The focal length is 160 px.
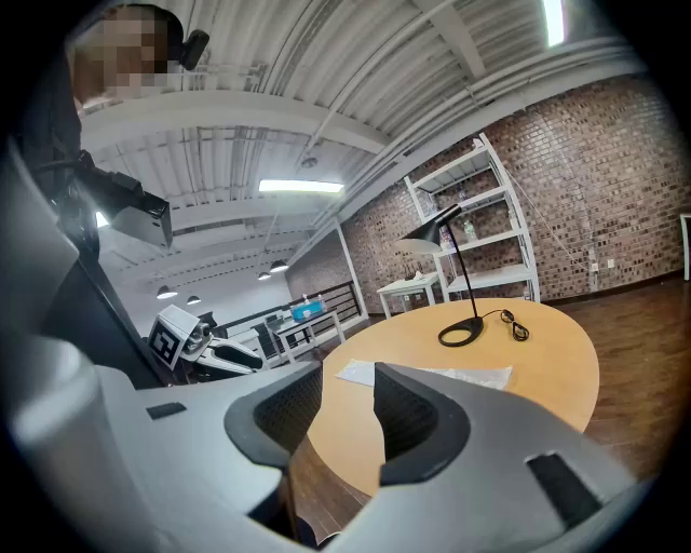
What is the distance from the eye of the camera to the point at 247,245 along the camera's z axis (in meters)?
3.875

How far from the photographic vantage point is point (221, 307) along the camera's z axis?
4.585 metres

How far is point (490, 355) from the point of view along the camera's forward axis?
0.345 meters

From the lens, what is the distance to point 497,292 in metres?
1.692

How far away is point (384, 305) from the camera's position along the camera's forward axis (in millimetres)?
2336

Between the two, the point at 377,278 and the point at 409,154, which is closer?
the point at 409,154

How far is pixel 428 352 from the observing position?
506 millimetres

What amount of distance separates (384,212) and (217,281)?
18.253 feet

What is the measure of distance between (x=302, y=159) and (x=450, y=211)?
180.5cm

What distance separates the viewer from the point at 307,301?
212.6 centimetres

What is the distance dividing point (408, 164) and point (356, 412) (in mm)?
2945

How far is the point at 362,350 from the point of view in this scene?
0.705 metres

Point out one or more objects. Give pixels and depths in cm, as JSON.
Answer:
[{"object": "garbage bag", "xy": [482, 377], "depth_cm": 29.3}]

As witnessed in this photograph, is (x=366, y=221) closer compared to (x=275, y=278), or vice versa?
(x=366, y=221)

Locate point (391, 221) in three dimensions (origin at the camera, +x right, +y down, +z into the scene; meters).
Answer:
(0.766, -1.001, 2.731)

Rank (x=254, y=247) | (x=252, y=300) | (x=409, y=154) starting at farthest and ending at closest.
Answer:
(x=252, y=300), (x=254, y=247), (x=409, y=154)

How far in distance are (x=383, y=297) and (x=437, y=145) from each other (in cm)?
235.6

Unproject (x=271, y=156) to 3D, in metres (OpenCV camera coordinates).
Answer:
(-1.006, -1.614, 1.723)
